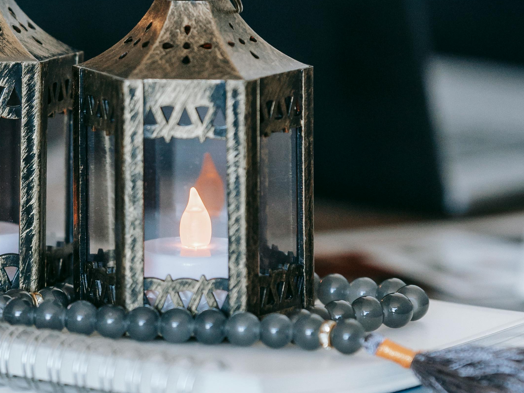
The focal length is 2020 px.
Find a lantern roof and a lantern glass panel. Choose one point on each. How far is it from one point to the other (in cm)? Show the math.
Lantern roof: pixel (194, 32), depth: about 67.4 cm
Lantern glass panel: pixel (185, 207), depth: about 67.4 cm
Offset across the image: about 5.8 cm
Depth offset = 67.4 - 67.4 = 0.0 cm
Straight-line distance = sqrt(offset across the image^2 + depth offset^2) = sqrt(5.8^2 + 0.0^2) = 5.8 cm
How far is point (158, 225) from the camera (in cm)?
67.5
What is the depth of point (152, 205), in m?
0.673
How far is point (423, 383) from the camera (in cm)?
63.6
